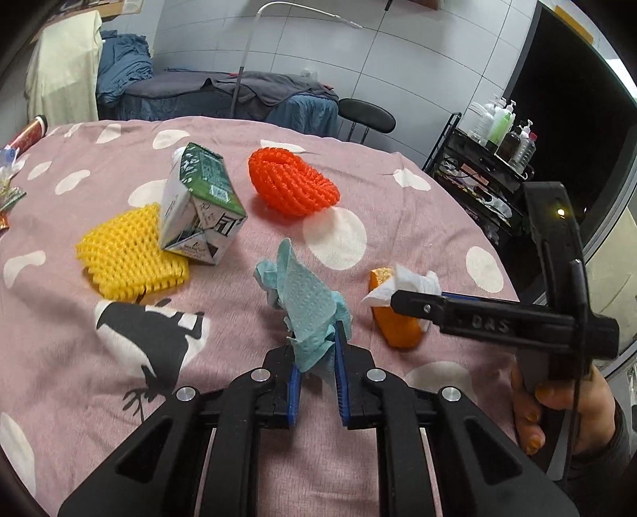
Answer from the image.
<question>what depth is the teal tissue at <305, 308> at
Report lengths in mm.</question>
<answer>113 millimetres</answer>
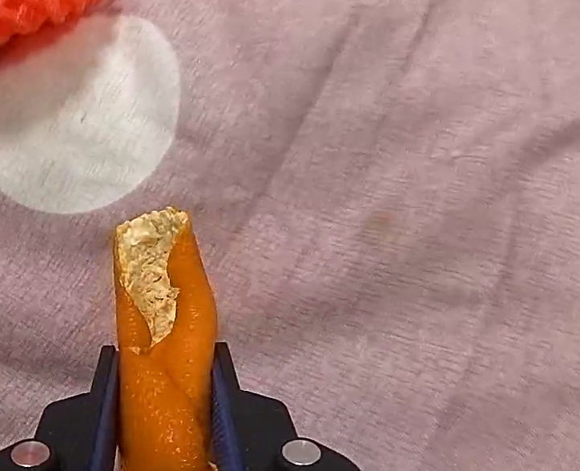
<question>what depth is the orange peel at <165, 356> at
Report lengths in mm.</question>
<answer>103 millimetres</answer>
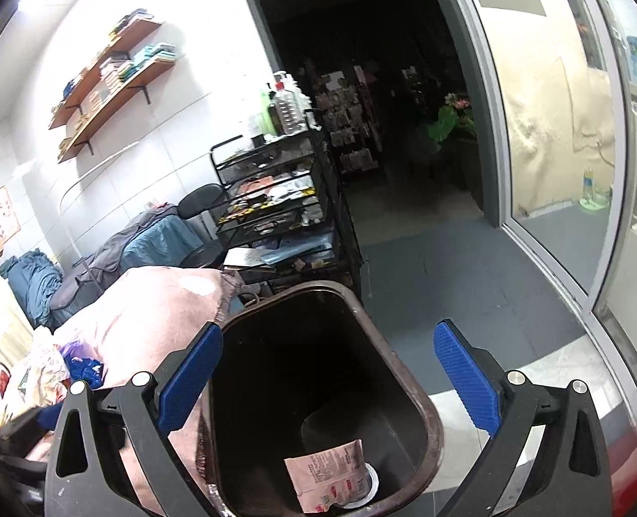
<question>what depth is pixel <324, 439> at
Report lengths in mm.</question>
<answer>436 millimetres</answer>
